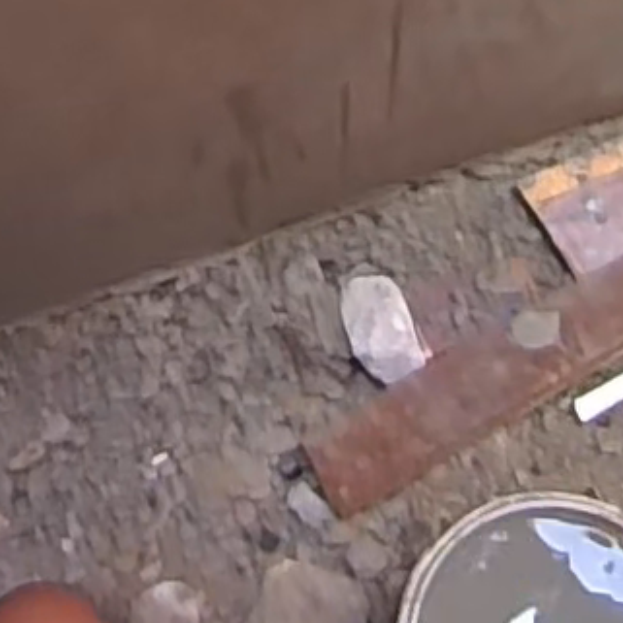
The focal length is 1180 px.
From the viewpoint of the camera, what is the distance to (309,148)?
781 mm

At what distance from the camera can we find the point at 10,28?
52.1cm

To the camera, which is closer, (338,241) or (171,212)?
(171,212)

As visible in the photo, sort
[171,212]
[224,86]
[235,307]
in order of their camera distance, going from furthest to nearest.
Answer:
[235,307], [171,212], [224,86]

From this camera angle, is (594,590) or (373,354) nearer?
(594,590)

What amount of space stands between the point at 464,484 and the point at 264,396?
160 mm

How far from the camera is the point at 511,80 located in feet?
2.590

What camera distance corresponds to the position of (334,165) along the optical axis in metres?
0.820

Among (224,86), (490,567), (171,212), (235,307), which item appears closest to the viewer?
(224,86)

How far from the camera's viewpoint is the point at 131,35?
0.564 m

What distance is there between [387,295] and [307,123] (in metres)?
0.172

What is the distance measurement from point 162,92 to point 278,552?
380mm

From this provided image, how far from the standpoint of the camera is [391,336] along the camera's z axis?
2.815ft

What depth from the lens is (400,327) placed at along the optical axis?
2.817 feet

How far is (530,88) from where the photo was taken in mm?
810

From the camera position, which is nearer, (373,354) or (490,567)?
(490,567)

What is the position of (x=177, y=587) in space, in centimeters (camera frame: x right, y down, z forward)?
(-9.5, 19.3, 85.1)

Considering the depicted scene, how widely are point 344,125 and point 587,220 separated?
25.0cm

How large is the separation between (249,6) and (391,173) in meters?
0.336

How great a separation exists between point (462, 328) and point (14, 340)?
1.116ft

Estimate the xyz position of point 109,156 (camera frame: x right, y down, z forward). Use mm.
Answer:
(-120, -92, 689)

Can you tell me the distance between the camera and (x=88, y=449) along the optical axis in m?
0.884

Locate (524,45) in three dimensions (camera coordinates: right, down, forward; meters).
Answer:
(0.136, -0.169, 0.747)
